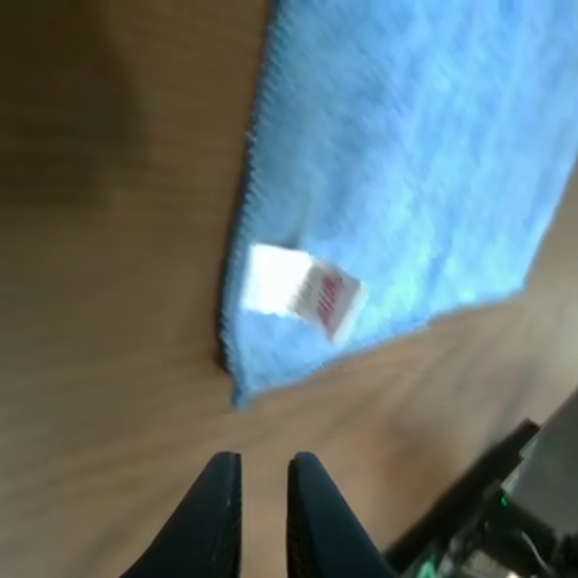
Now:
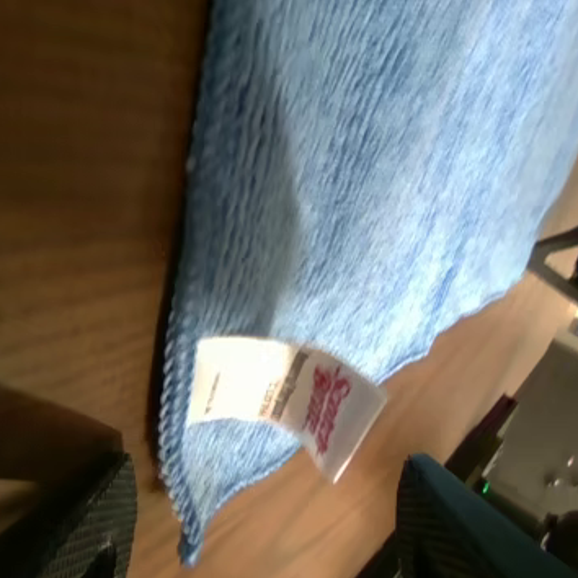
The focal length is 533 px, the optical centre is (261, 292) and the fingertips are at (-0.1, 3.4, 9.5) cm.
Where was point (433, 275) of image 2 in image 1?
[424, 255]
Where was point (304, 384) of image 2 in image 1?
[316, 285]
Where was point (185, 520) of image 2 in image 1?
[237, 380]
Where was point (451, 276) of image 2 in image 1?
[442, 262]
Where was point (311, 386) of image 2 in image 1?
[320, 286]
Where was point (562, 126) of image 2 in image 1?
[542, 152]
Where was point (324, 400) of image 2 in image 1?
[328, 294]
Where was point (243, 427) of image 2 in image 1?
[275, 329]
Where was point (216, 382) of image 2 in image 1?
[258, 277]
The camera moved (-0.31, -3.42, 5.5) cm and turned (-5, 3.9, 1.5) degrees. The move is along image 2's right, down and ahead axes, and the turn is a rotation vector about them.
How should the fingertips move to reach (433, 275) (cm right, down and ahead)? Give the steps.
Match in image 1: (424, 255)
Lens distortion: small
Corrected for the turn = (424, 255) rotated by (5, -3.9, -1.5) degrees = (385, 205)
Shift in y = 205 − 275 = -70 px
Pixels from centre = 205 − 292 = -87 px
Depth = (focal length × move down − pixels from centre × move ahead) / shift = (533 × (-3.42) − (-87) × 5.5) / (-70) = (-1822.86 − (-478.5)) / (-70) = -1344.36 / (-70) = 19.2 cm
Right of the camera = (x − centre x) × depth / focal length = (433 − 261) × 19.2 / 533 = 6.2 cm
Down from the camera = (y − centre y) × depth / focal length = (275 − 292) × 19.2 / 533 = -0.6 cm
From the fingertips = (right, down, depth) − fingertips = (6.2, -0.6, 19.2) − (-0.1, 3.4, 9.5) = (6.3, -4.0, 9.7) cm
Between the fingers? no
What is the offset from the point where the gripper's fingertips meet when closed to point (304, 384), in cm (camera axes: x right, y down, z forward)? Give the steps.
Match in image 1: (316, 285)
Lens distortion: small
Corrected for the turn = (316, 285) rotated by (5, -3.9, -1.5) degrees = (279, 237)
Shift in y = 237 − 384 = -147 px
Pixels from centre = 237 − 292 = -55 px
Depth = (focal length × move down − pixels from centre × move ahead) / shift = (533 × (-3.42) − (-55) × 5.5) / (-147) = (-1822.86 − (-302.5)) / (-147) = -1520.36 / (-147) = 10.3 cm
Right of the camera = (x − centre x) × depth / focal length = (304 − 261) × 10.3 / 533 = 0.8 cm
Down from the camera = (y − centre y) × depth / focal length = (384 − 292) × 10.3 / 533 = 1.8 cm
From the fingertips = (right, down, depth) − fingertips = (0.8, 1.8, 10.3) − (-0.1, 3.4, 9.5) = (0.9, -1.6, 0.8) cm
Between the fingers? maybe
